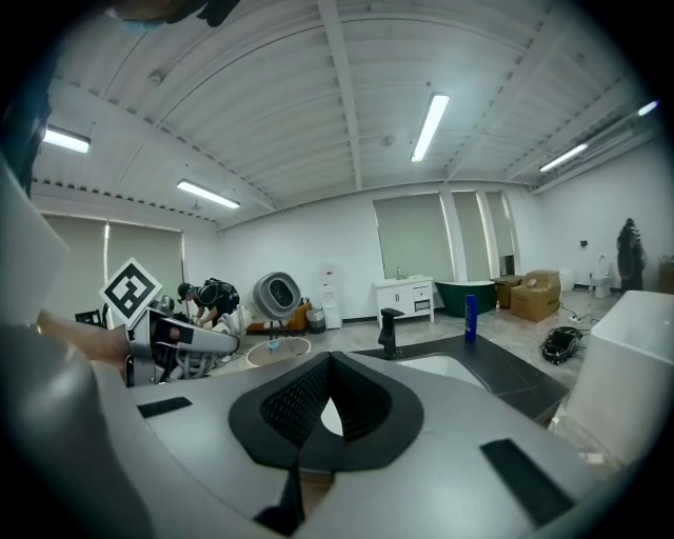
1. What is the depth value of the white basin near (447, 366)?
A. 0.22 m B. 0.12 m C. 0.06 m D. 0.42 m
D. 0.42 m
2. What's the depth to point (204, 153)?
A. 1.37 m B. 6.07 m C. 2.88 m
A. 1.37 m
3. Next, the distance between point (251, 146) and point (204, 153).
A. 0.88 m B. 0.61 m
B. 0.61 m
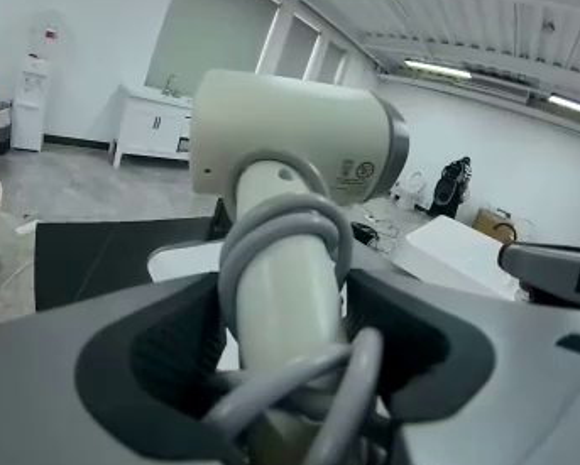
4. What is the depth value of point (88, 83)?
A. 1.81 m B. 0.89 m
A. 1.81 m
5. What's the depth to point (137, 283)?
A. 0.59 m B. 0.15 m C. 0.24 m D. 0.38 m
D. 0.38 m
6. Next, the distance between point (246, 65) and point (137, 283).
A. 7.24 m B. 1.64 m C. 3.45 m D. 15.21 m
C. 3.45 m
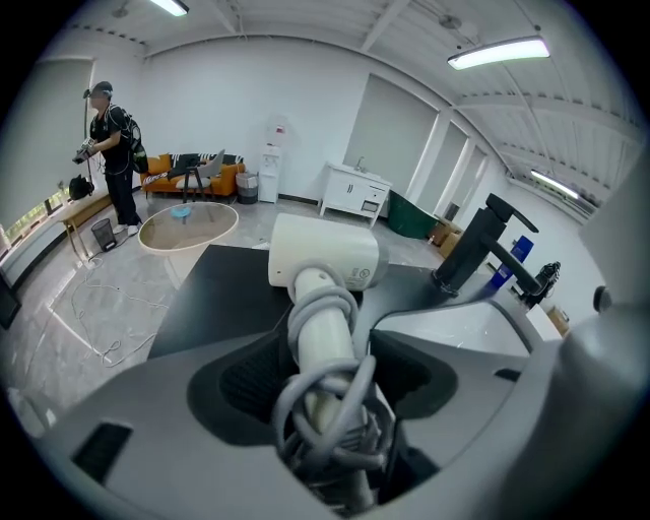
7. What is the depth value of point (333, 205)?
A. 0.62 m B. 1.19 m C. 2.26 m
C. 2.26 m
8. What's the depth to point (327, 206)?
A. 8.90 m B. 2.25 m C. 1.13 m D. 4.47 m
B. 2.25 m
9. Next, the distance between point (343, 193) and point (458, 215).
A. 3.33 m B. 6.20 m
A. 3.33 m
